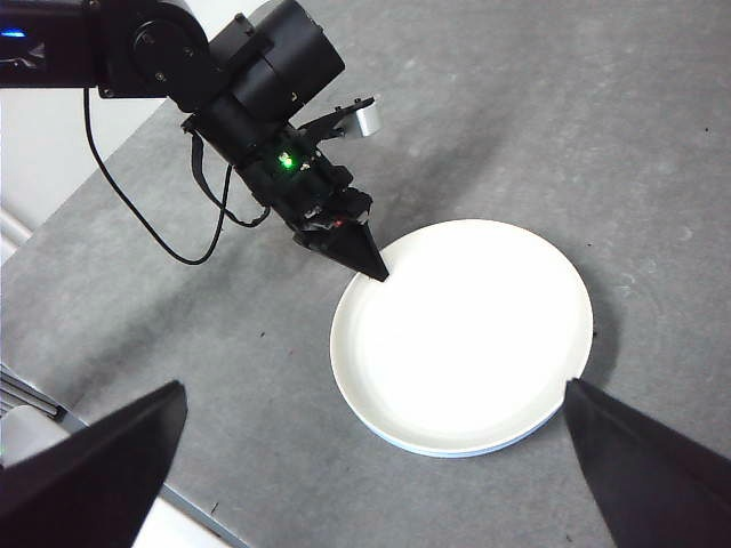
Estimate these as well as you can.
Q: If you push the black arm mount toward the centre of the photo, on which side of it are you, left or right?
A: left
Q: Taking max over x of the image's centre point and the black arm mount, which would be picked, the centre or the object?
A: the centre
